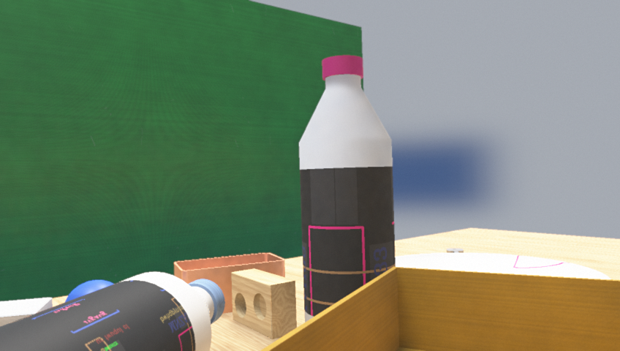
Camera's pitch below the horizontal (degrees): 0°
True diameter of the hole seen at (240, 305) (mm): 19 millimeters
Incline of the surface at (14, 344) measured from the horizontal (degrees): 19°
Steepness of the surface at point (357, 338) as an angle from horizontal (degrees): 90°
